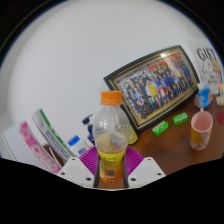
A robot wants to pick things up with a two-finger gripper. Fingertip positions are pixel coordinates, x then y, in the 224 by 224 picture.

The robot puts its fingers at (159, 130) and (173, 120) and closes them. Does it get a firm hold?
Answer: No

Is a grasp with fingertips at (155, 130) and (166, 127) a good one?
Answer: No

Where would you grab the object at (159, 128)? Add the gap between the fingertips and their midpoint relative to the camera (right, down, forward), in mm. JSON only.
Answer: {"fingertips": [[155, 135], [169, 125]], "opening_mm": 90, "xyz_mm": [238, 90, 361]}

